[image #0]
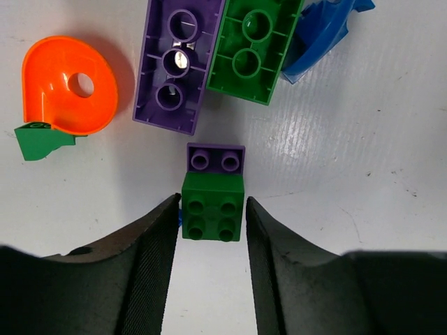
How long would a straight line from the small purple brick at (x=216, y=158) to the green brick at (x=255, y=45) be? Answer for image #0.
around 5.9 centimeters
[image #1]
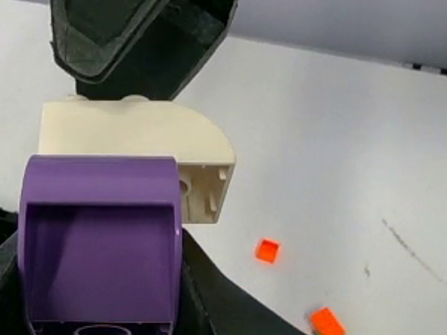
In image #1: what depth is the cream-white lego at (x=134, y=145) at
around 14.0 centimeters
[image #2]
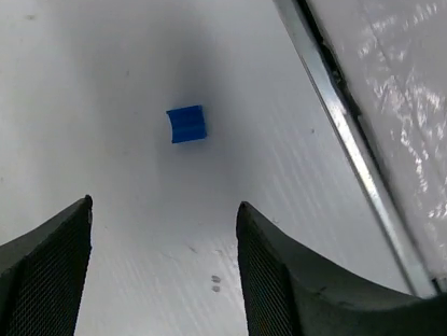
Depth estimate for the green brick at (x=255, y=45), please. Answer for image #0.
around 12.5 centimeters
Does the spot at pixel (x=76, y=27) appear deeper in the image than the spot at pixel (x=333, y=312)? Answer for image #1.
no
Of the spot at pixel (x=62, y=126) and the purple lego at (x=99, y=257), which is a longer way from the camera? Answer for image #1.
the spot at pixel (x=62, y=126)
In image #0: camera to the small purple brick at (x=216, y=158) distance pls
around 14.8 centimeters
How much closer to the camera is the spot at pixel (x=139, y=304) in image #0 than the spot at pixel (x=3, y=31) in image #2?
12.3 centimeters
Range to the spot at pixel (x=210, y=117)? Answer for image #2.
around 20.2 centimeters
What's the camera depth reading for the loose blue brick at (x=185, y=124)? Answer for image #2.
around 20.1 centimeters
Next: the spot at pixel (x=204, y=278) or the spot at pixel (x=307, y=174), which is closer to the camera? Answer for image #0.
the spot at pixel (x=307, y=174)
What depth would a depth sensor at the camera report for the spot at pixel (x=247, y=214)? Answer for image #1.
around 55.2 centimeters
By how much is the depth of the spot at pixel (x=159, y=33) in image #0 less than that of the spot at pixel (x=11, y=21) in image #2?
7.9 centimeters
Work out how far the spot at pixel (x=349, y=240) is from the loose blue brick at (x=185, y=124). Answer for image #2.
around 9.4 centimeters
